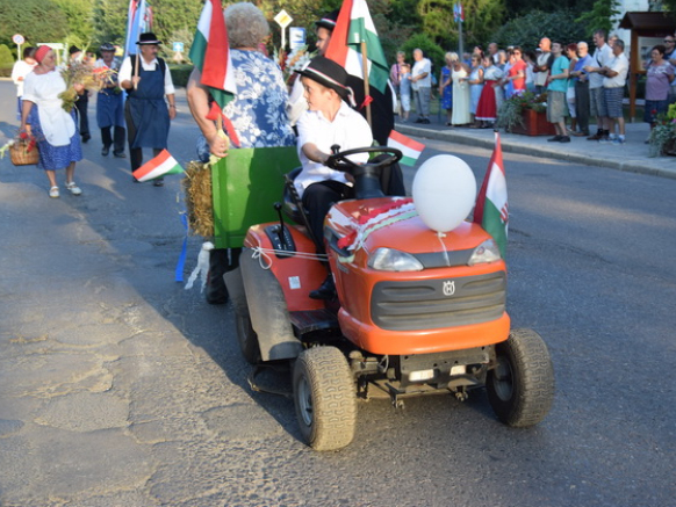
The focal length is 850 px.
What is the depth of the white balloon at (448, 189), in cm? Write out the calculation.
Edges: (442, 154), (442, 234)
Real size ≈ 34.2 cm
Apparent size = 234 - 154 = 80 px
Distance = focal length * real size / apparent size = 850 * 34.2 / 80 = 363.4 cm
